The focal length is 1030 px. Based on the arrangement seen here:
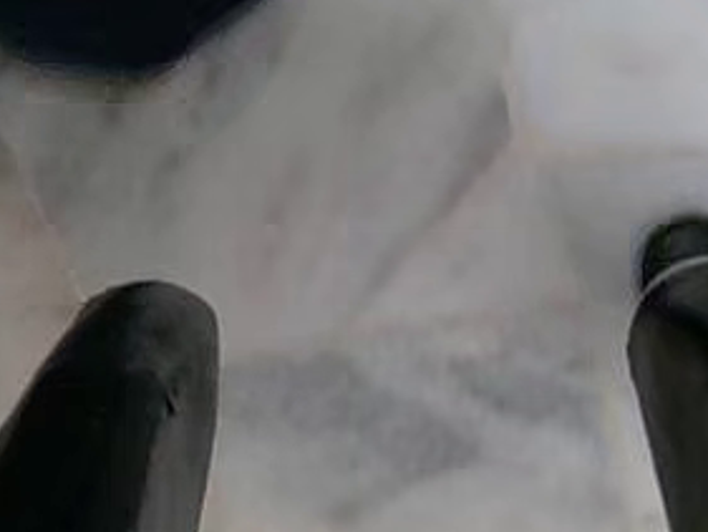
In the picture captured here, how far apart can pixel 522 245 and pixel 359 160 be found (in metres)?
0.113

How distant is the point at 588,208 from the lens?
61.4 centimetres

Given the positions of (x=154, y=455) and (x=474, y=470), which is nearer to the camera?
(x=154, y=455)

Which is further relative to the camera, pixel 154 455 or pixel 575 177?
pixel 575 177

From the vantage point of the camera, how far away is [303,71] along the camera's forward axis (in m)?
0.628

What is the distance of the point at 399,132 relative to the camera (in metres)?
0.624

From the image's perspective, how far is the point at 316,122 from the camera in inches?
24.86

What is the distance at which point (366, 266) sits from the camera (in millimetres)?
640

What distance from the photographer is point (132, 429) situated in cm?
7.1

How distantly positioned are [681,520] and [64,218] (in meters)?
0.620

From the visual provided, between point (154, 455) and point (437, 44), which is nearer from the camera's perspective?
point (154, 455)

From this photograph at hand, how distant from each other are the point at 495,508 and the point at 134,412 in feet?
1.989

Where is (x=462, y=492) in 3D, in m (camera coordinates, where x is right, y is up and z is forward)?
(0.070, -0.144, 0.654)

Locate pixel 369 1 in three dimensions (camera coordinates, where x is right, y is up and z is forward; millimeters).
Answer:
(10, 159, 616)

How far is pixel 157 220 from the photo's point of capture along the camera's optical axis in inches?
25.86

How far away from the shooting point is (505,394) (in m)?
0.639

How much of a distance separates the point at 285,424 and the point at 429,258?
0.470 feet

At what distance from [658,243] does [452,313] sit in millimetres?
130

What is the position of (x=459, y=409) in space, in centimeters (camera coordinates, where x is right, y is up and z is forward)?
(6.8, -9.0, 64.5)

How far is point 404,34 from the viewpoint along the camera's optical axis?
2.019 ft

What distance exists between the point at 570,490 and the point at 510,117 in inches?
9.26
